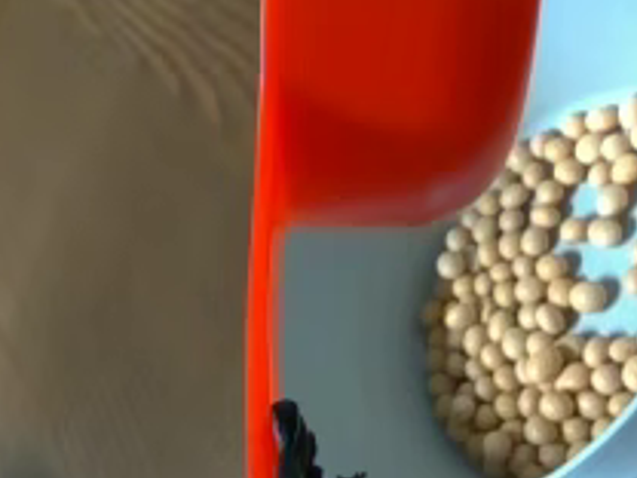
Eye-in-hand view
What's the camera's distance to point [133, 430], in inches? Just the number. 17.3
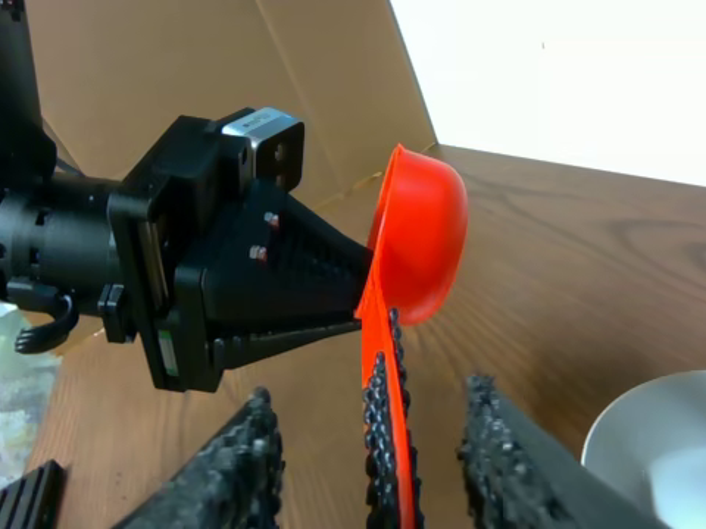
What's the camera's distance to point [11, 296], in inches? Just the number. 6.7
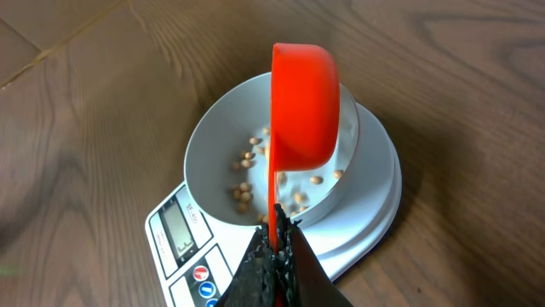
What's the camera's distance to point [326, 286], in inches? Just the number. 2.3
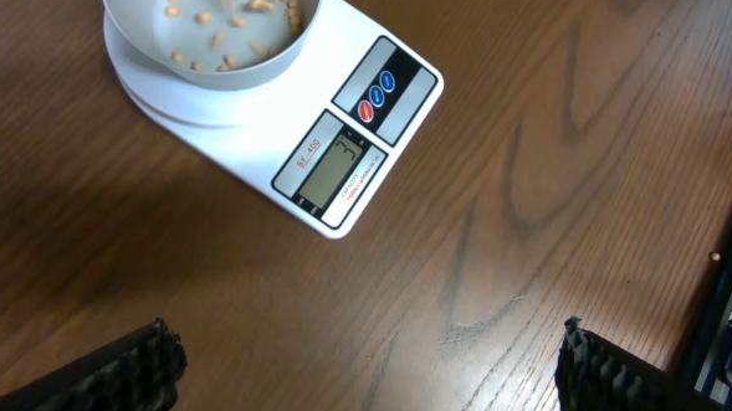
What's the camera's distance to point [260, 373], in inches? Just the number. 10.5
